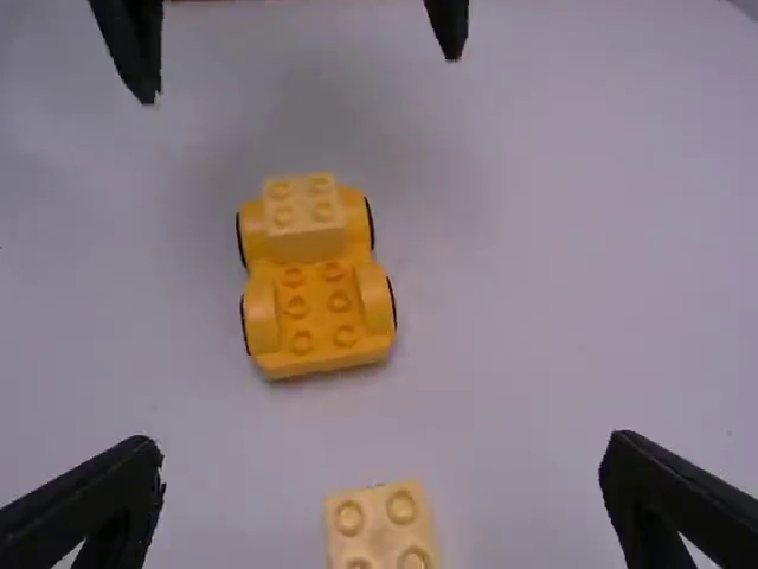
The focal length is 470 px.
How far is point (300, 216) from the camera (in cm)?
19.2
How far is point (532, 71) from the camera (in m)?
0.349
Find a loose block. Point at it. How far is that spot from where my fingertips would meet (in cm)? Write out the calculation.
Where the fingertips would meet: at (383, 460), depth: about 9.5 cm
Loose block: at (381, 526), depth: about 13.7 cm
Ahead = object depth - fingertip depth = 13.7 - 9.5 = 4.2 cm
Right of the fingertips: about 0.0 cm
Down from the fingertips: about 3.5 cm
Distance = sqrt(ahead^2 + right^2 + down^2) = sqrt(4.2^2 + 0.0^2 + 3.5^2) = 5.5 cm
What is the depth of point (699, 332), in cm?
20.9
